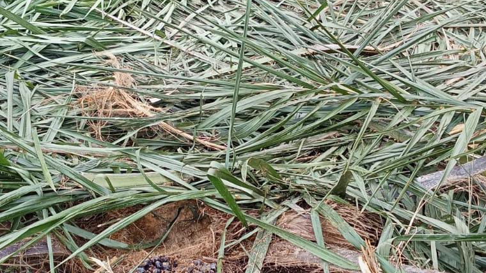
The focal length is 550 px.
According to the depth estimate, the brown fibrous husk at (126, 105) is 2.07 m from the camera.
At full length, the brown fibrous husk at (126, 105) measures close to 0.60 m.
